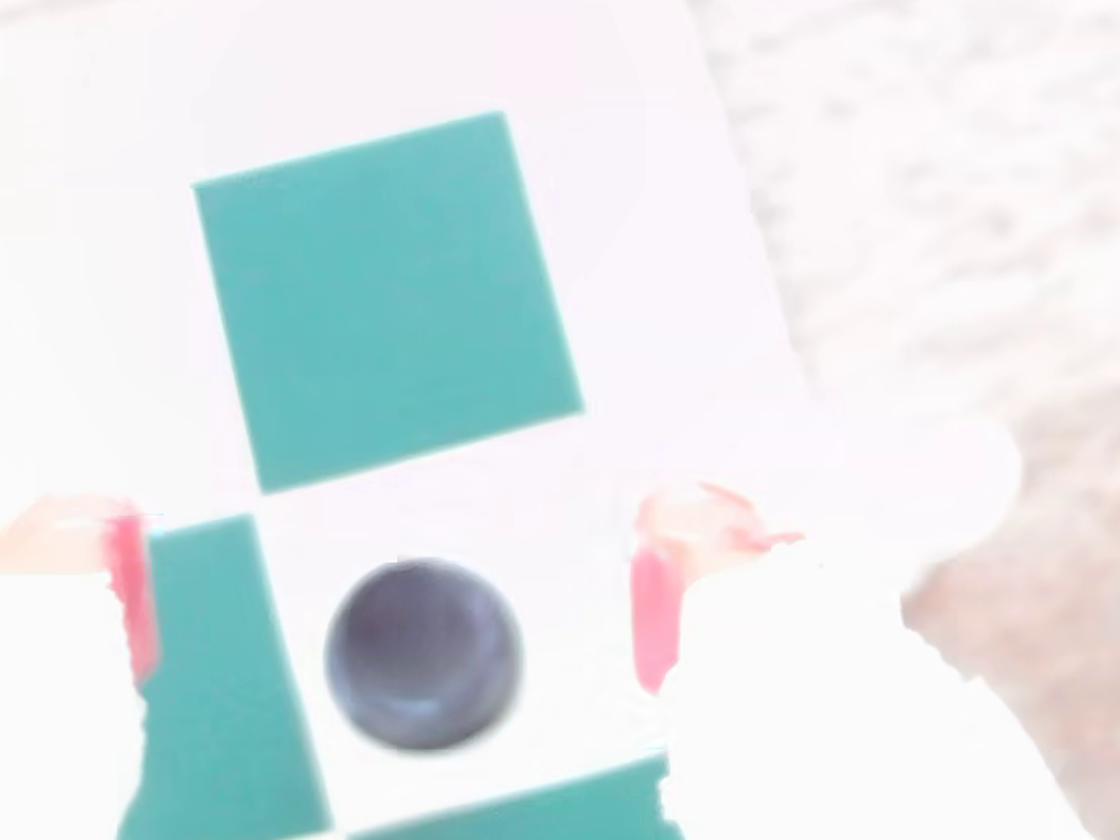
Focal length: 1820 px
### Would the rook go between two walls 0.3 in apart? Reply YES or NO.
NO

